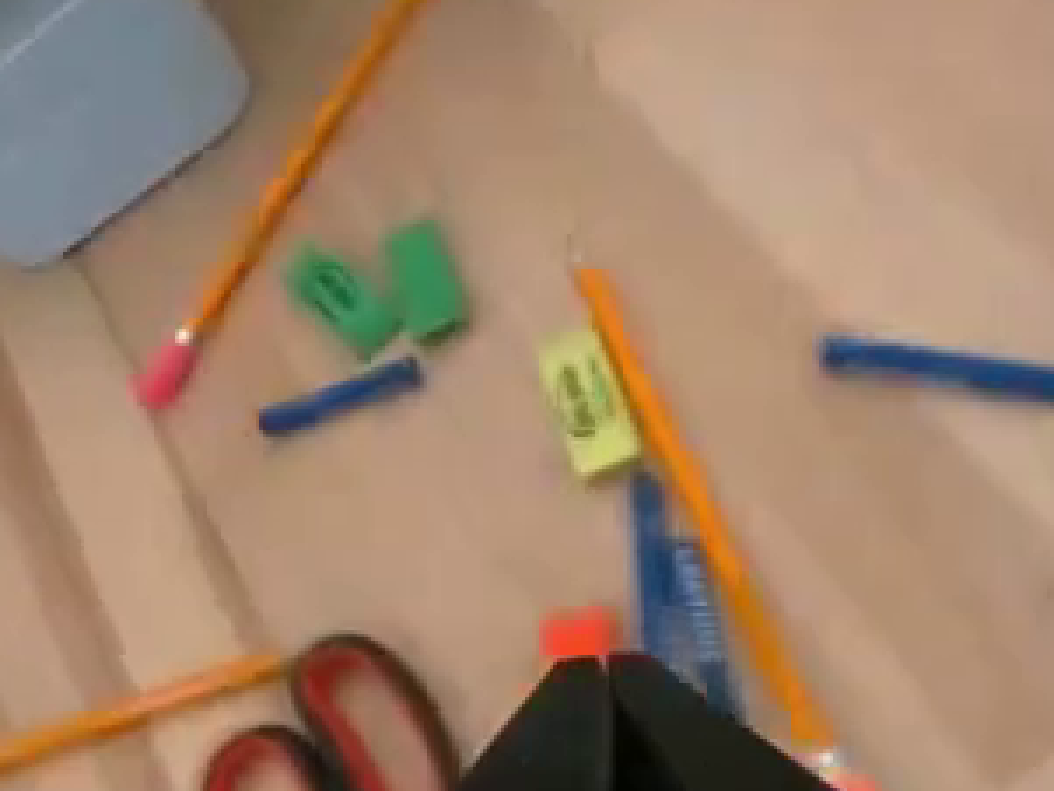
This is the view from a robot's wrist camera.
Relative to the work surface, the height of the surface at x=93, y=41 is 65mm.
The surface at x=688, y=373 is 0mm above the work surface.
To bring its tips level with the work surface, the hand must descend 177mm.
